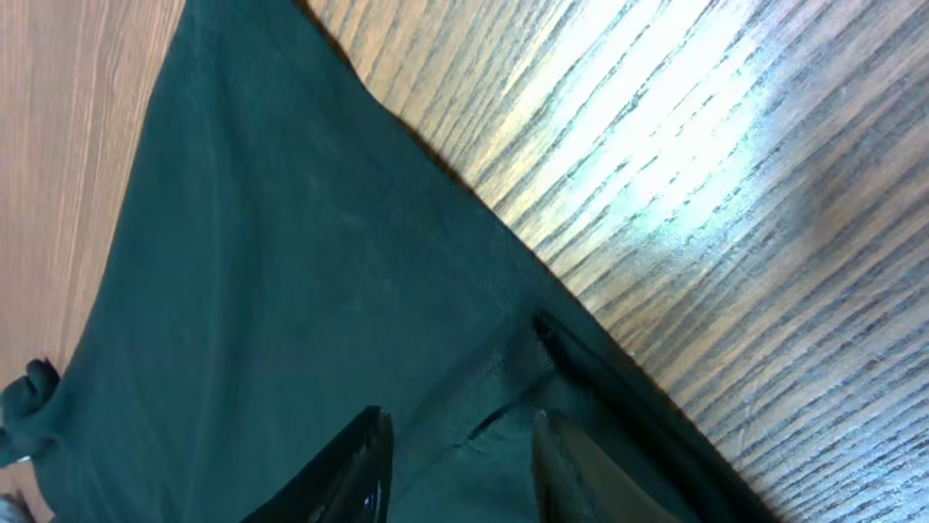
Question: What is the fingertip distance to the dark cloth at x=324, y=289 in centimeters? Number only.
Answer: 11.1

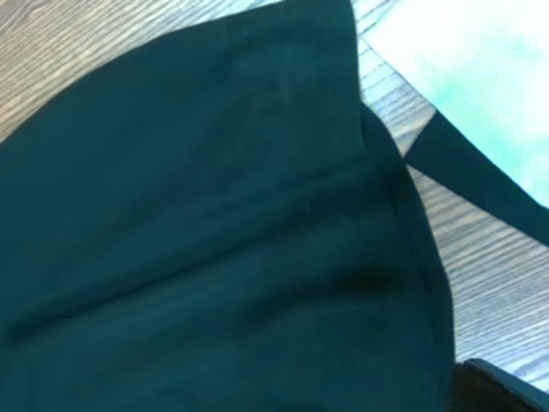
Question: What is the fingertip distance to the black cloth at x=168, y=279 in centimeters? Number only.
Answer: 27.3

